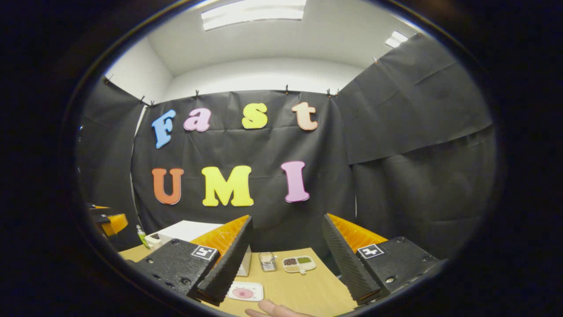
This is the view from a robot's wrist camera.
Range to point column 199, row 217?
roughly 80.8cm
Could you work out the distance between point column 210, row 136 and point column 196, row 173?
roughly 32.4cm
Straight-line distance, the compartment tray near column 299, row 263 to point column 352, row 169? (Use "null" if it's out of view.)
roughly 86.1cm
